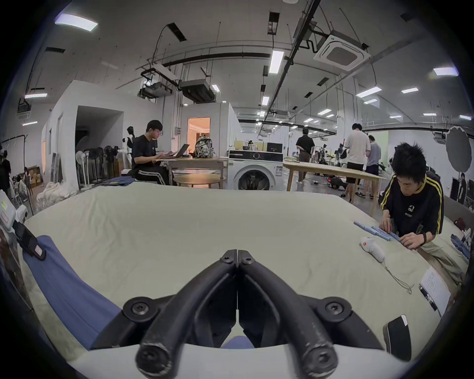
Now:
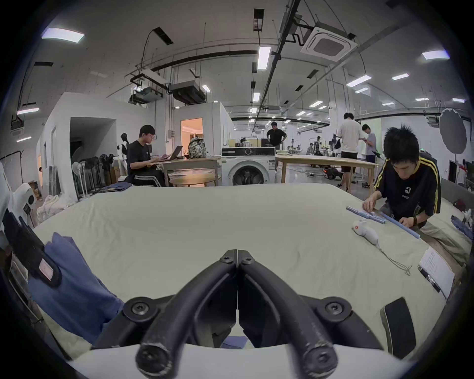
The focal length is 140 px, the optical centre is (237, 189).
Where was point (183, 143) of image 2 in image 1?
[189, 141]
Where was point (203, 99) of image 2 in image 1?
[212, 98]
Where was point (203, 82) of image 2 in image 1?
[213, 81]
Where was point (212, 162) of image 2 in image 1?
[219, 163]
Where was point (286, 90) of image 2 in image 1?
[295, 96]
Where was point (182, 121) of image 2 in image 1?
[190, 118]
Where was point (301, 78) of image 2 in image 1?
[311, 85]
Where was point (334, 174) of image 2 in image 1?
[338, 184]
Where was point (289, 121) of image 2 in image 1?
[296, 127]
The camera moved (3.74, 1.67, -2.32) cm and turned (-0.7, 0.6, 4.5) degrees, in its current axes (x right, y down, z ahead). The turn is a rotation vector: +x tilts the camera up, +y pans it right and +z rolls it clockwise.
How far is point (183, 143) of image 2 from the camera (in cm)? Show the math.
Match in image 1: (189, 141)
Lens distortion: small
Without the rotation = (189, 141) rotated by (0.7, -0.6, -4.5) degrees = (183, 143)
Shift in x = 183 - 183 = 0 px, too small to triangulate
Estimated depth: about 645.3 cm
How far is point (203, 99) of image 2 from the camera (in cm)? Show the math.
Match in image 1: (212, 98)
Lens distortion: too large to triangulate
Estimated depth: about 543.9 cm
